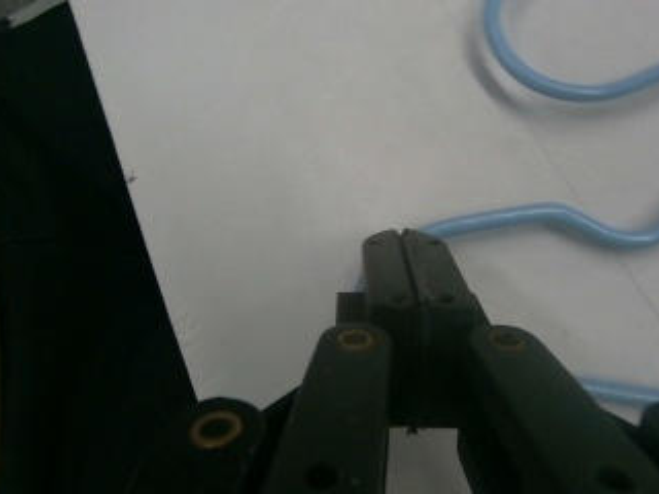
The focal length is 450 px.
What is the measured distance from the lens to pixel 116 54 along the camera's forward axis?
15.2 centimetres

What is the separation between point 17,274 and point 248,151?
0.154m

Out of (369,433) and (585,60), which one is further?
(585,60)

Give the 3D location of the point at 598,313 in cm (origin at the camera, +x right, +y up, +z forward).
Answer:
(6.3, -1.6, 10.0)

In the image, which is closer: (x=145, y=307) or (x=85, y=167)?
(x=145, y=307)

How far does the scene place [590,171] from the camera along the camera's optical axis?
0.108 metres

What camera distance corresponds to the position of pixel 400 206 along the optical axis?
0.385 feet

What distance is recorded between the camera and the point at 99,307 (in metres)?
0.224

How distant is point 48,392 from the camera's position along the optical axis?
203 millimetres

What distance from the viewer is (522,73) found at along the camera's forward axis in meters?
0.114

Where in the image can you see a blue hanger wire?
[501,217]

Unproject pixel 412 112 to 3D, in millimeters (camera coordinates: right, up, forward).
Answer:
(23, 38, 123)

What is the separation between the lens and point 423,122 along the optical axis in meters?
0.122

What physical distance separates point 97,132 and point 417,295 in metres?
0.243

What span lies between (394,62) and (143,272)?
0.171 metres

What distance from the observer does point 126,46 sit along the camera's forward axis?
0.152 metres

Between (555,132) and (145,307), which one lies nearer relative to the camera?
(555,132)

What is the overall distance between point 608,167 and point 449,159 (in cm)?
3.9

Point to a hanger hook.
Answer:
(563,87)
